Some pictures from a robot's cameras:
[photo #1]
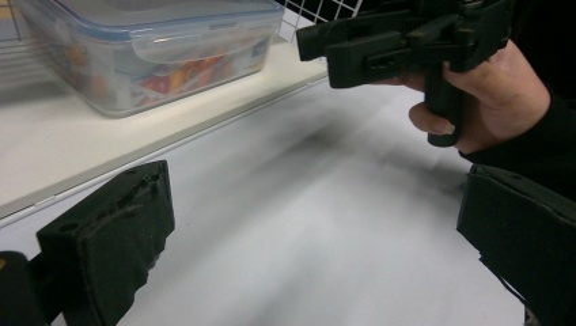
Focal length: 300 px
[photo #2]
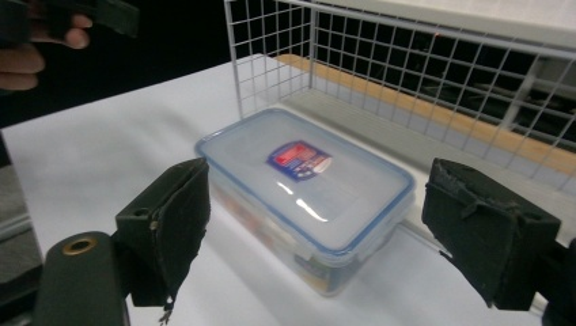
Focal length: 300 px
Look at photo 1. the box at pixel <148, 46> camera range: 19.3 centimetres.
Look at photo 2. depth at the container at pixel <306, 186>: 24.9 centimetres.
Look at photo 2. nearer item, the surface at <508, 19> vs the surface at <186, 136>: The surface at <508, 19>.
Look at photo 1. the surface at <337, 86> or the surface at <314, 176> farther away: The surface at <314, 176>.
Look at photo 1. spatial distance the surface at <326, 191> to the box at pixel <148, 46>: 16.8 centimetres.
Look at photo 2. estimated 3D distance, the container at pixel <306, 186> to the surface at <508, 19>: 17.3 centimetres.
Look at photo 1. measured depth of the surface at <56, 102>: 20.8 centimetres.
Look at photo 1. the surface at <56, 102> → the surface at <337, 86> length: 19.7 centimetres.
